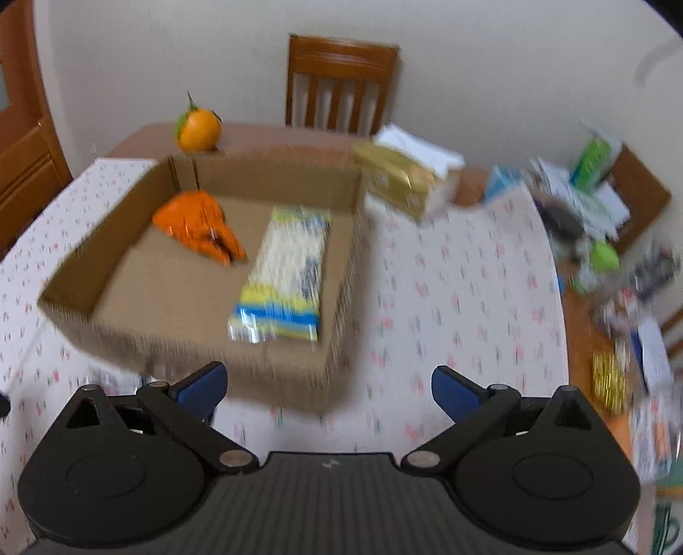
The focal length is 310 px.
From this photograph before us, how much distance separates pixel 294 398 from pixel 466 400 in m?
0.13

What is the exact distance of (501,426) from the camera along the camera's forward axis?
0.233 feet

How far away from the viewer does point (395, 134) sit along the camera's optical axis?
43.9cm

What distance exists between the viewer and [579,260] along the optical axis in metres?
0.36

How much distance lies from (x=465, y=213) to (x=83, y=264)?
0.49m

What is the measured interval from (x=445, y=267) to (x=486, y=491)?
0.34 metres

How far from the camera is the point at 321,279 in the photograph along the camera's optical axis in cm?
29.0

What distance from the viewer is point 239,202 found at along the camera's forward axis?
0.38 meters

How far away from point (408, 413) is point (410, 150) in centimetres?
35.0

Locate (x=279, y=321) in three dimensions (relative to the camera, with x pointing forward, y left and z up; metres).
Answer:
(0.247, 0.040, -0.023)

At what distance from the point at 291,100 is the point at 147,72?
2.480 feet

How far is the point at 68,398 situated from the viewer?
211mm

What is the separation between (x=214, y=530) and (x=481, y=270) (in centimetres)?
39.0

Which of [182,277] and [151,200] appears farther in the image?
[151,200]

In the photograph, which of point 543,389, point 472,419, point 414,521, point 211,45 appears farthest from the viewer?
point 211,45

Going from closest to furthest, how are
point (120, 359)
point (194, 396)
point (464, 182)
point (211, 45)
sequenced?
point (194, 396) → point (120, 359) → point (464, 182) → point (211, 45)

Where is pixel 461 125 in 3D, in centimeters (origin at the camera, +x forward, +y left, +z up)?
(103.8, -51.1, 65.2)

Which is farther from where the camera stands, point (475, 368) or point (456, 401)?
point (475, 368)

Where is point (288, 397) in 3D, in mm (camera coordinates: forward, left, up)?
(200, 27, -69)

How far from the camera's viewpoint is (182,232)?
0.32m

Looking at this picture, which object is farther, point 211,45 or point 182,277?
point 211,45

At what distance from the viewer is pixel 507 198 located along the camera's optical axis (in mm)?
369

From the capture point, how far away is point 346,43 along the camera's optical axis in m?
0.83
